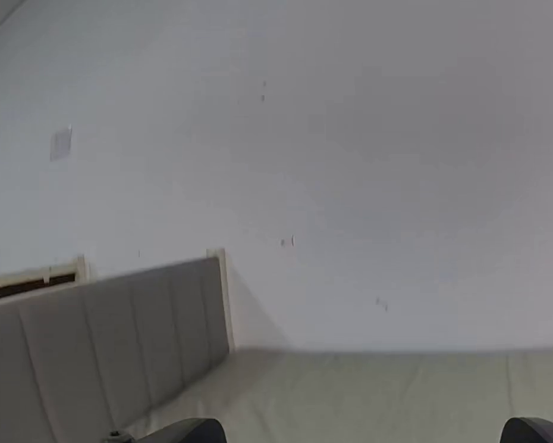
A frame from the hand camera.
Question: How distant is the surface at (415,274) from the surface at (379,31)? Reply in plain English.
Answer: Estimated: 90.0 centimetres.

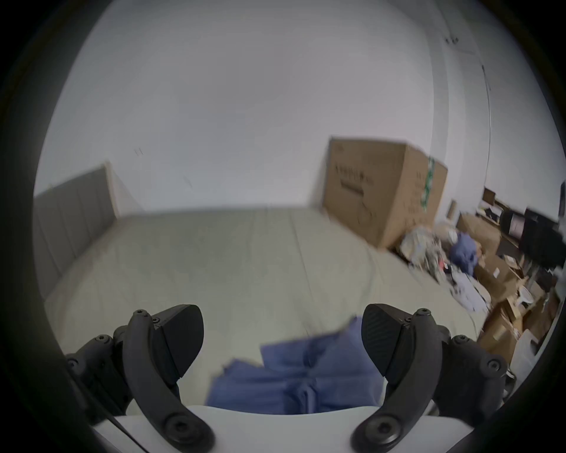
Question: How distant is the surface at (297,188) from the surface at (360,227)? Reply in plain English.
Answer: Estimated: 50.3 centimetres.

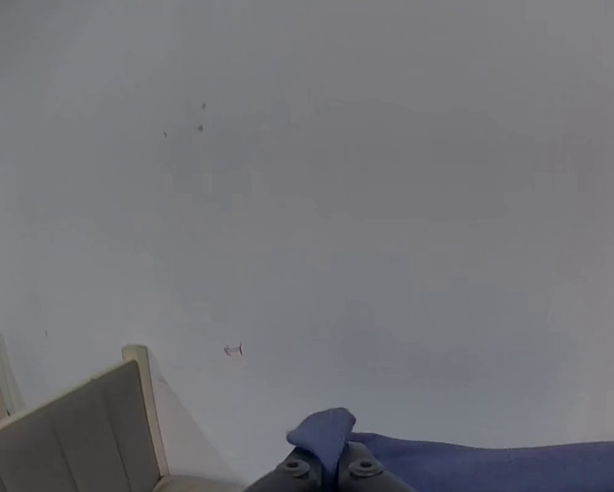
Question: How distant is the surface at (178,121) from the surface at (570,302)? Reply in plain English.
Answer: Estimated: 105.0 centimetres.

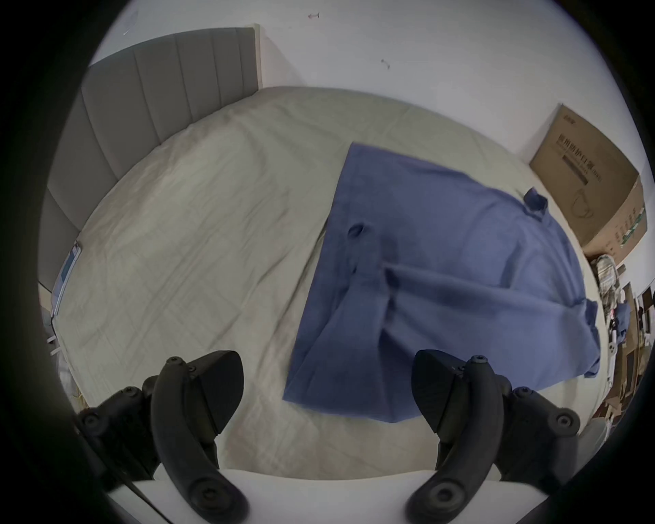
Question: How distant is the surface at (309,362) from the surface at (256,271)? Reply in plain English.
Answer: Estimated: 8.8 centimetres.

